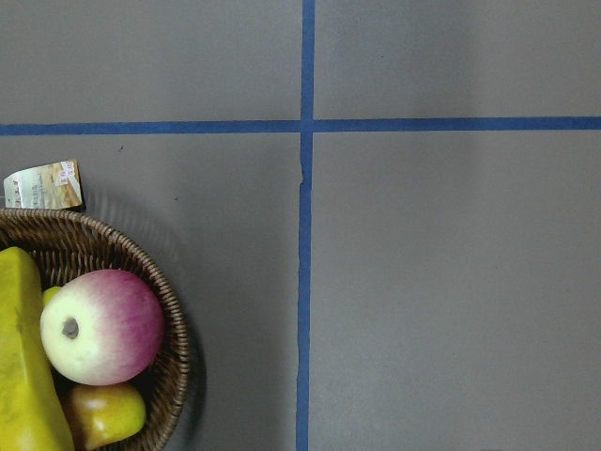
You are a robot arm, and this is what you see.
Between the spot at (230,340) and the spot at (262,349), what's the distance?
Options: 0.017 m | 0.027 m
0.027 m
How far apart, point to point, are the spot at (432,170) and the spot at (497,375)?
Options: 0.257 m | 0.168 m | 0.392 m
0.168 m
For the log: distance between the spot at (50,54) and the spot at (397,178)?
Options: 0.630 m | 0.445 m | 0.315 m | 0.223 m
0.315 m
